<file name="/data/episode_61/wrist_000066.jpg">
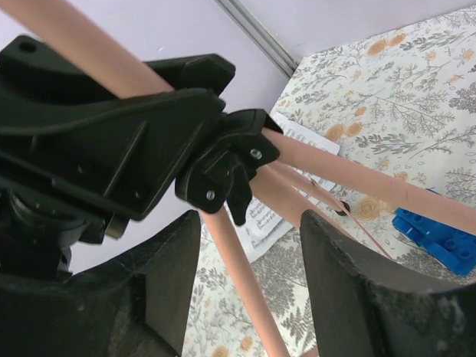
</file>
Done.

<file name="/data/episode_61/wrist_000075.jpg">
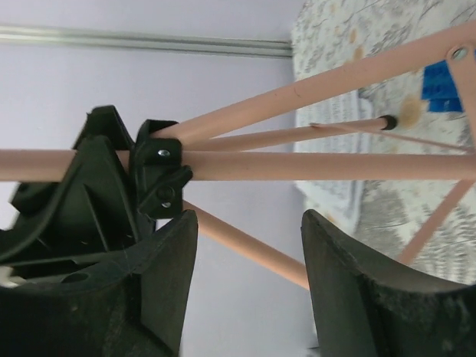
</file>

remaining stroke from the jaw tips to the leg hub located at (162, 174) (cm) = 3.5
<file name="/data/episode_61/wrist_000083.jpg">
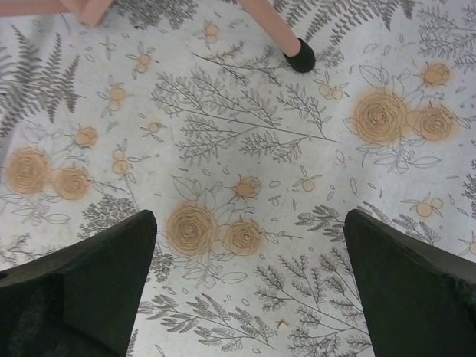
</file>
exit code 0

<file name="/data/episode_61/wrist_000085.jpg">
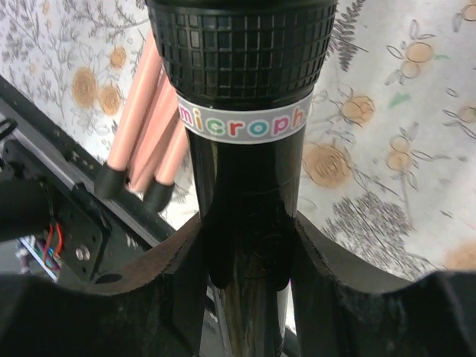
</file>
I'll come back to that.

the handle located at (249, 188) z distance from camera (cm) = 9.3
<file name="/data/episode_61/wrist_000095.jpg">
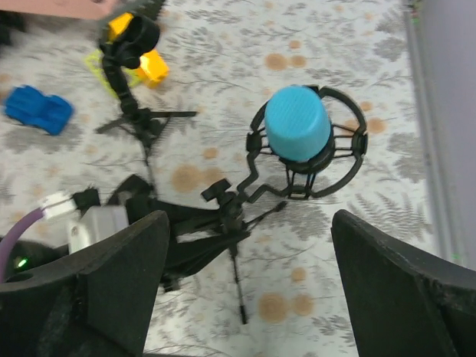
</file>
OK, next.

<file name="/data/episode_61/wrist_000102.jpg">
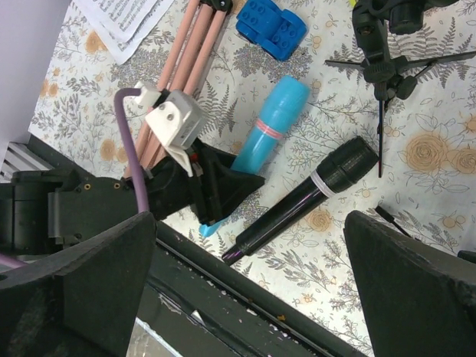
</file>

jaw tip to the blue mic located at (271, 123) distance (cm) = 25.1
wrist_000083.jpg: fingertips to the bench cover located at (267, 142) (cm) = 12.2
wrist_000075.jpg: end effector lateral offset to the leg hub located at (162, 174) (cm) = 4.8 left
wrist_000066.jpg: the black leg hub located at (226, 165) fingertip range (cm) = 2.6
